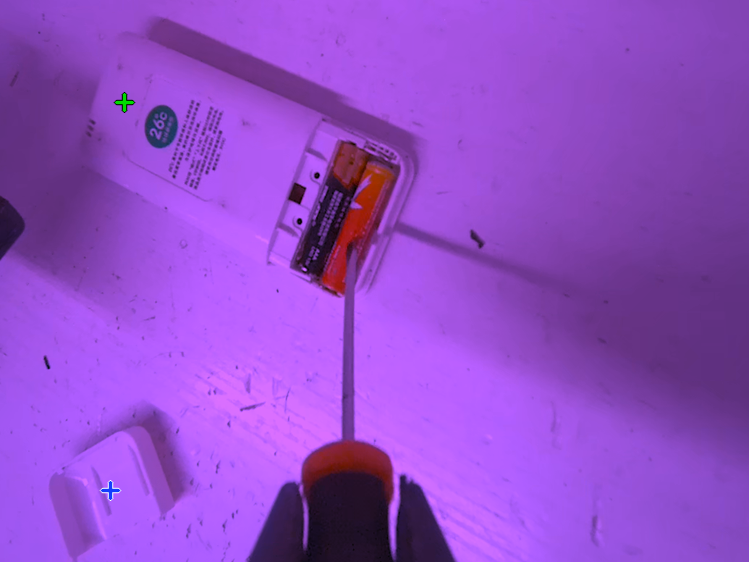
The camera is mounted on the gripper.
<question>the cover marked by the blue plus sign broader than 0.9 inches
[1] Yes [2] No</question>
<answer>1</answer>
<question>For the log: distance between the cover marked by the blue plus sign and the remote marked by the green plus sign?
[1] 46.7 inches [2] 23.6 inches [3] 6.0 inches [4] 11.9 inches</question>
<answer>3</answer>
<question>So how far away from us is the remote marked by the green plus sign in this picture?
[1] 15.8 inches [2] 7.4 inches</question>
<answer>2</answer>
